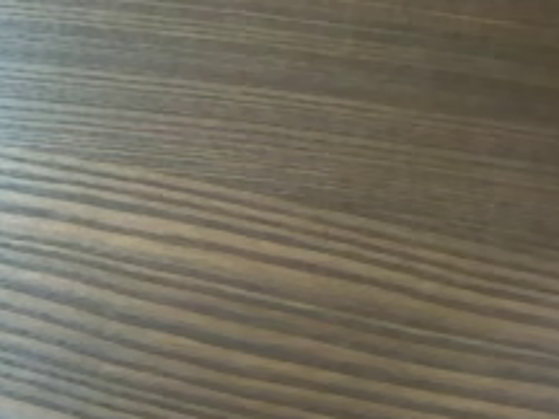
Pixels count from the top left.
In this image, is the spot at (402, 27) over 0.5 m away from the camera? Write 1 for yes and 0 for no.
0
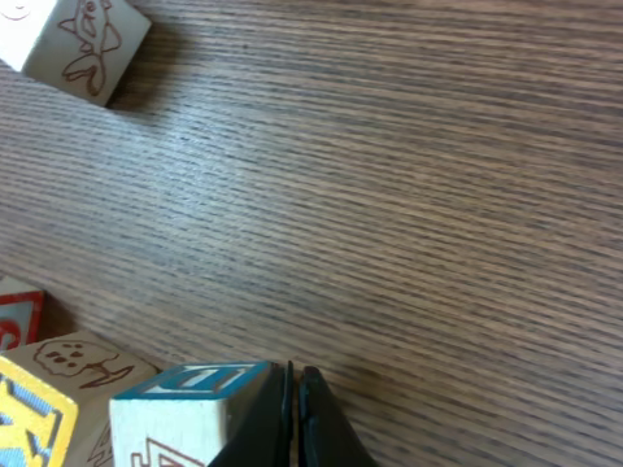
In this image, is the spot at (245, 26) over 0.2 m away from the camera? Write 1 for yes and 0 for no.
0
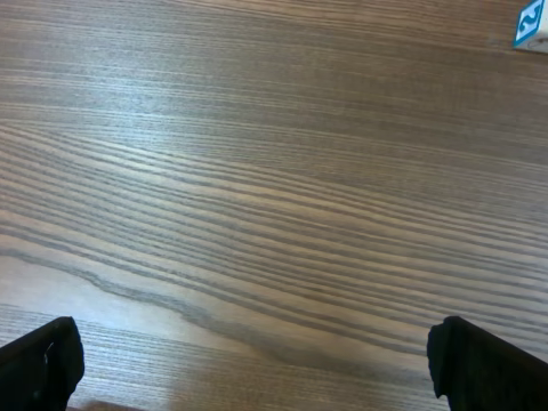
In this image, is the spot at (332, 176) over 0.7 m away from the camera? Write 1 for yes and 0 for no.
0
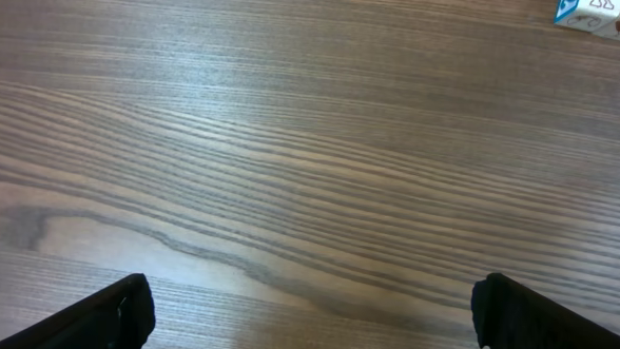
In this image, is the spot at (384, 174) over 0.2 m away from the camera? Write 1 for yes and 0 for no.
1
